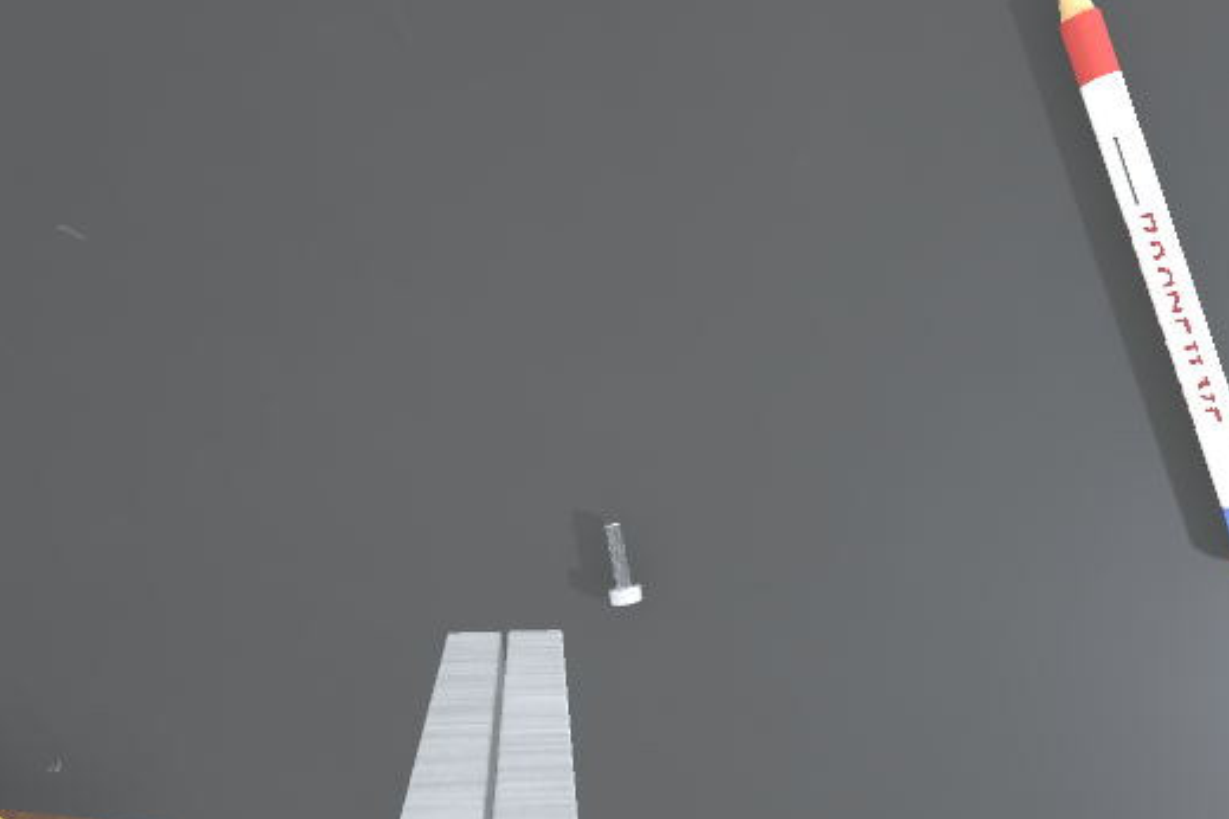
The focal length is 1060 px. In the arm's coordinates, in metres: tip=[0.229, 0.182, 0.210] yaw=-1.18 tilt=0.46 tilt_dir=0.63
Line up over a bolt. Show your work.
Bolt: at (621, 571)
Spot straight below the gripper: (598, 561)
Error right in the picture ~ 0.006 m
Error up in the picture ~ -0.001 m
Picture right, in the arm's axes = (cos(yaw), sin(yaw)) = (cos(-1.18), sin(-1.18)) = (0.381, -0.925)
Picture up, in the arm's axes = (-sin(yaw), cos(yaw)) = (0.925, 0.381)
Move = error right * picture right + error up * picture up = 0.006 * (0.381, -0.925) + (-0.001) * (0.925, 0.381) = (0.001, -0.006) m
Goal = tip + move = (0.229, 0.182) + (0.001, -0.006) = (0.230, 0.176) m
Length of the move = sqrt(0.001**2 + (-0.006)**2) = 0.006 m
Lined up before moving (within 0.02 m)? 0.006 < 0.02, so yes
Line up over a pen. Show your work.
Pen: at (1166, 275)
Spot straight below the gripper: (598, 561)
Error right in the picture ~ 0.132 m
Error up in the picture ~ 0.065 m
Picture right, in the arm's axes = (cos(yaw), sin(yaw)) = (cos(-1.18), sin(-1.18)) = (0.381, -0.925)
Picture up, in the arm's axes = (-sin(yaw), cos(yaw)) = (0.925, 0.381)
Move = error right * picture right + error up * picture up = 0.132 * (0.381, -0.925) + 0.065 * (0.925, 0.381) = (0.110, -0.097) m
Goal = tip + move = (0.229, 0.182) + (0.110, -0.097) = (0.339, 0.085) m
Length of the move = sqrt(0.110**2 + (-0.097)**2) = 0.147 m
Lined up before moving (within 0.02 m)? 0.147 >= 0.02, so no
